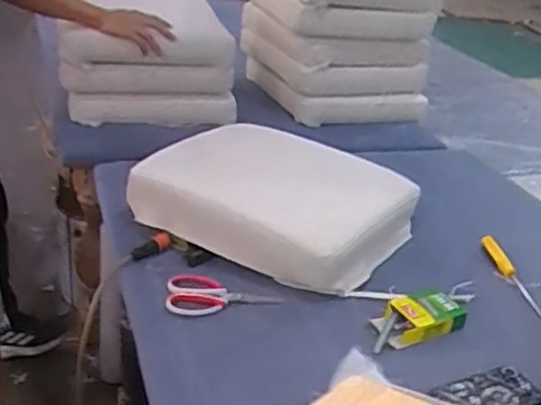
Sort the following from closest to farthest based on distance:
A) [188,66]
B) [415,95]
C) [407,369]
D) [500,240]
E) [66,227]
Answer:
1. [407,369]
2. [500,240]
3. [188,66]
4. [415,95]
5. [66,227]

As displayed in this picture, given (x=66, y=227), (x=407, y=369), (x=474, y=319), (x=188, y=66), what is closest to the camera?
(x=407, y=369)

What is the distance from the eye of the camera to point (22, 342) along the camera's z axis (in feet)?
6.704

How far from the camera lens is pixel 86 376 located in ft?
6.647

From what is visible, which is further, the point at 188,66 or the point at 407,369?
the point at 188,66

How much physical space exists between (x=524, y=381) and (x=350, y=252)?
342mm

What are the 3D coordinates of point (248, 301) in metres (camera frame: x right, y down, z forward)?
(-0.037, 0.167, 1.150)

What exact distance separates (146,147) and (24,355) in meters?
0.800

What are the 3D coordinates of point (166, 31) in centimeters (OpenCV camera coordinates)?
(-25.7, -42.1, 167.5)

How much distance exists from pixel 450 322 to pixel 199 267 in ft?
1.443

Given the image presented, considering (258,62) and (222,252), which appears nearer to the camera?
(222,252)

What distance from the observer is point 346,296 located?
1.185m

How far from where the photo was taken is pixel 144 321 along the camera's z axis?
1.061m

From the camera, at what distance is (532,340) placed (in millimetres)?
1091

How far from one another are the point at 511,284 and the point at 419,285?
0.186 m

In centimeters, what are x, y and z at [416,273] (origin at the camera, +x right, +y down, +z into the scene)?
(27.7, 13.5, 128.6)

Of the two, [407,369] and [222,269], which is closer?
[407,369]

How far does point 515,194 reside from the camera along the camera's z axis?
157.6cm

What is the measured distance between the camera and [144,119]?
1.705 metres

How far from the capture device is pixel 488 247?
55.30 inches

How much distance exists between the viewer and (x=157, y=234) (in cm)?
124.6

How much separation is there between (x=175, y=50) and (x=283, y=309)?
79.3 cm

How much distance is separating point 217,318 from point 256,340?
0.078 metres
